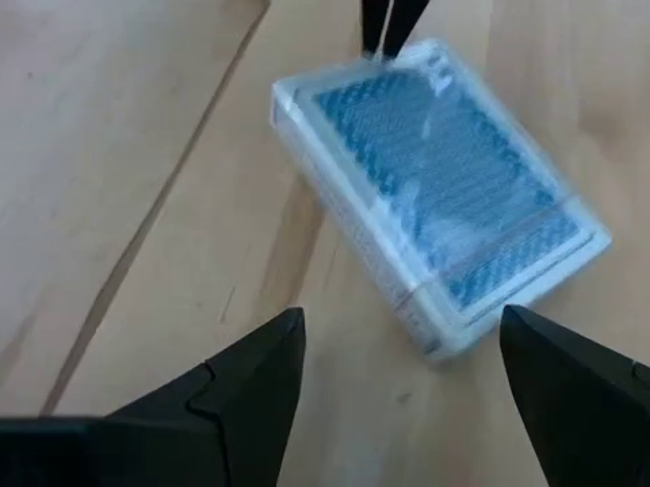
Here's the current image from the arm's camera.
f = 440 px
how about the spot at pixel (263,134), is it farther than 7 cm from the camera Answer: Yes
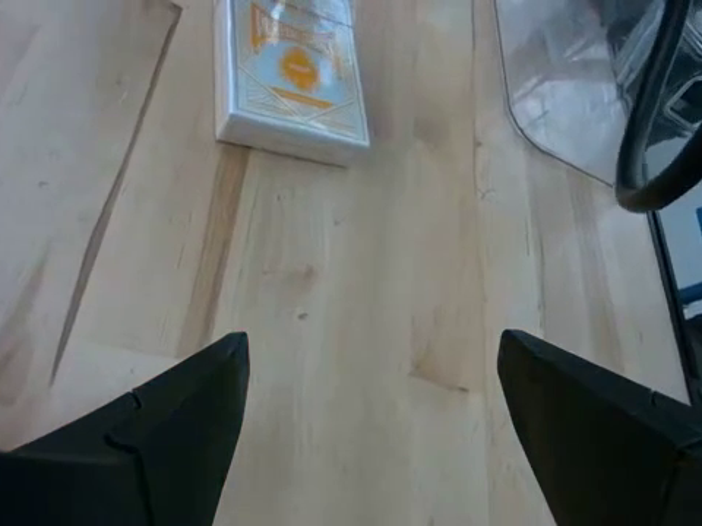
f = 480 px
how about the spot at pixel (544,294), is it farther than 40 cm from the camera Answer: No
